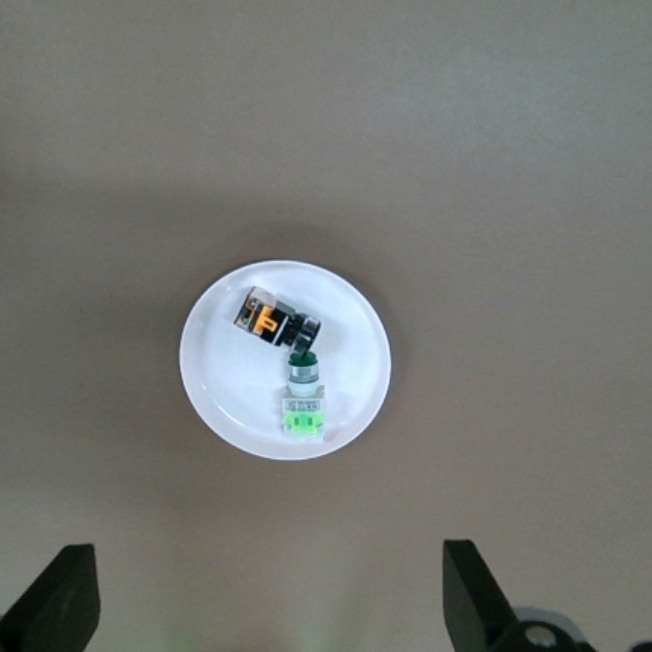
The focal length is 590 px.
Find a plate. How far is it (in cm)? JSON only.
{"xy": [235, 373], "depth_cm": 52.9}
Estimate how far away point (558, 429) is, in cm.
52.6
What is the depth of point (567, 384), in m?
0.512
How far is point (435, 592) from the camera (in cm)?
59.2
